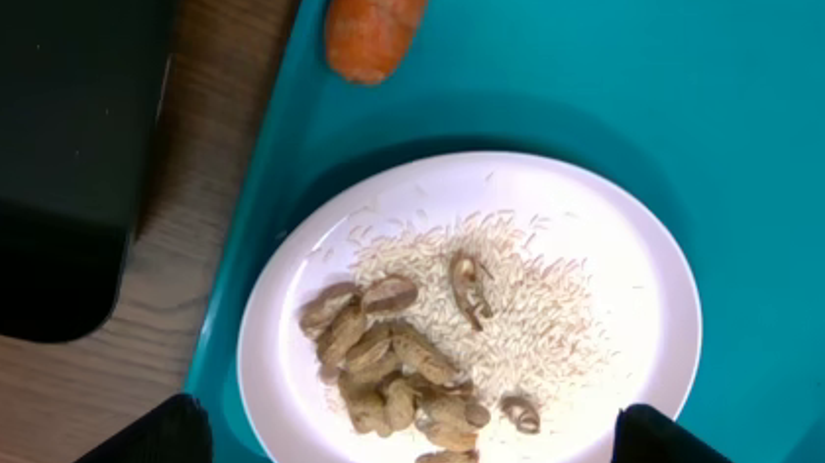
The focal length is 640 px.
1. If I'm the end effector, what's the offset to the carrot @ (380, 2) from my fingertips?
left by 10mm; up by 42mm; forward by 127mm
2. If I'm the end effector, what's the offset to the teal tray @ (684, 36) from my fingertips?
right by 97mm; up by 26mm; forward by 160mm
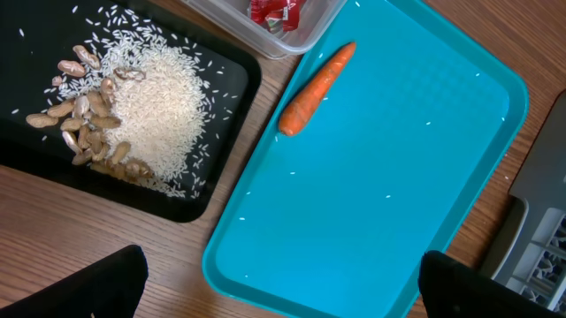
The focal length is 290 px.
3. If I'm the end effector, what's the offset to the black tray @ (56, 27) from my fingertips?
left by 216mm; up by 66mm; forward by 227mm
